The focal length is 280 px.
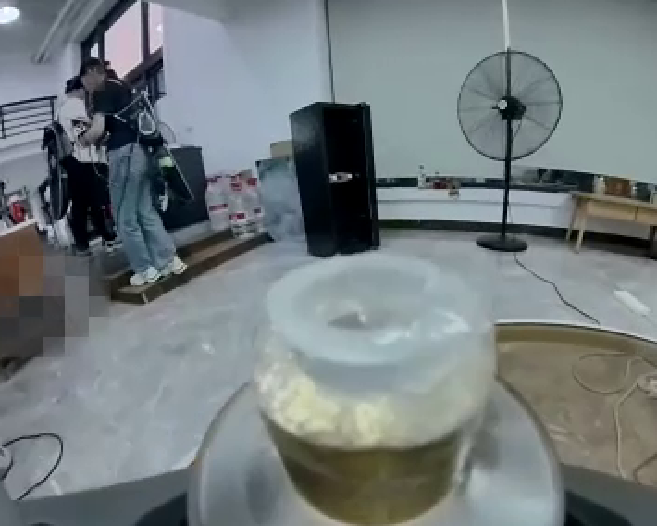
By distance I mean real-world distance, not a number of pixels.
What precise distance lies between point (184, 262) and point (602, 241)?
3.88 m

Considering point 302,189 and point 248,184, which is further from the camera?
point 248,184

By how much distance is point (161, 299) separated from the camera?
6.299ft

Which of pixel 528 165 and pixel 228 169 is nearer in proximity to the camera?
pixel 528 165

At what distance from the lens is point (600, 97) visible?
1.77 metres

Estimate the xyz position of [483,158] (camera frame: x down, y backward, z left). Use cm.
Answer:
(-108.6, -249.7, -147.2)

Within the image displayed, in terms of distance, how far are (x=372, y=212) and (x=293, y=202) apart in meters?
0.93

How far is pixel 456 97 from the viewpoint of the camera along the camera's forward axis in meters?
2.45

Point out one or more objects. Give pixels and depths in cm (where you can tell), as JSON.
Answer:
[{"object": "black cabinet", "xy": [337, 180], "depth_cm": 200.1}, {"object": "small container", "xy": [376, 388]}, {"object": "standing fan", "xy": [508, 108], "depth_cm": 171.6}]

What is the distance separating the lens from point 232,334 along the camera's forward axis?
1.28 meters

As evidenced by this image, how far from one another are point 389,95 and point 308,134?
4.558 ft

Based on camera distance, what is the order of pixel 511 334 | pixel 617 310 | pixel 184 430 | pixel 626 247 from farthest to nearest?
pixel 626 247
pixel 617 310
pixel 184 430
pixel 511 334

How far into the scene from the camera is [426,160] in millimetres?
2763

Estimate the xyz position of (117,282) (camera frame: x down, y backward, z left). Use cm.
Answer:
(8.9, -204.8, 168.0)

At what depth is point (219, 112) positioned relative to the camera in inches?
138.16

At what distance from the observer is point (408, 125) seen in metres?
2.74

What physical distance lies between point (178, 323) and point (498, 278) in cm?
185.0

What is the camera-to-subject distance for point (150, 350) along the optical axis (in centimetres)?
125.5
